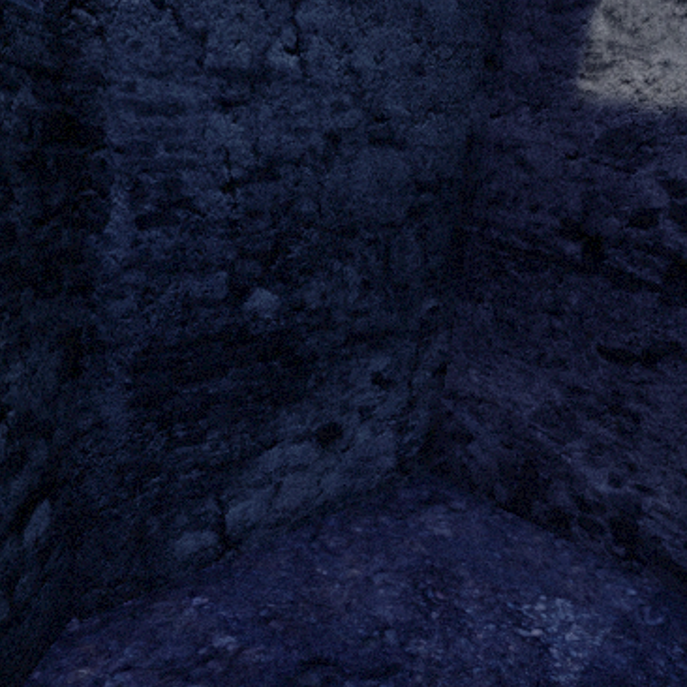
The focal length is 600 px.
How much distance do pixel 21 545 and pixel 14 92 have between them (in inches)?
55.6

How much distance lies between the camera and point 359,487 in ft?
12.4

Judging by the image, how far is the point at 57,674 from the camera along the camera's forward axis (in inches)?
92.6

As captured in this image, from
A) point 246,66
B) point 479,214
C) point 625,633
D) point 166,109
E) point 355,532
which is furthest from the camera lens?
point 479,214

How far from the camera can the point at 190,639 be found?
257 centimetres

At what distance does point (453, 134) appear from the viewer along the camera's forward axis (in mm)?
3531

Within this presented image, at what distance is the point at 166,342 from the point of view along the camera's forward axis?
8.57 feet

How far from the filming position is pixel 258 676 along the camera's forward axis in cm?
238

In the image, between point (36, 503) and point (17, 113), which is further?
point (36, 503)

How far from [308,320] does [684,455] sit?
2.16 meters

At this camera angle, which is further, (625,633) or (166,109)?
(625,633)

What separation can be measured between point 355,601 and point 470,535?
0.99 metres

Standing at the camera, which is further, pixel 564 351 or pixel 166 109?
pixel 564 351

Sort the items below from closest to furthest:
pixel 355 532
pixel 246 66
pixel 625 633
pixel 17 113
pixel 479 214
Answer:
pixel 17 113, pixel 246 66, pixel 625 633, pixel 355 532, pixel 479 214

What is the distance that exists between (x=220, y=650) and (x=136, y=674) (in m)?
0.33

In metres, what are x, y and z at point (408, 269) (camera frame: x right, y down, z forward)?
(0.40, -0.41, 3.56)

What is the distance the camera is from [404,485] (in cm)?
411

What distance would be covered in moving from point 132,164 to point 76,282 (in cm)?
46

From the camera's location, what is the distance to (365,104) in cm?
303

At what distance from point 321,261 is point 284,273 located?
0.23 m

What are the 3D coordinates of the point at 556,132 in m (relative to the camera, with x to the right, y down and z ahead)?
(1.22, -1.17, 3.42)

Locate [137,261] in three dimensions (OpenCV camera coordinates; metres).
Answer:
(-0.74, -0.28, 2.45)

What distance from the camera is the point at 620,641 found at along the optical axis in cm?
269
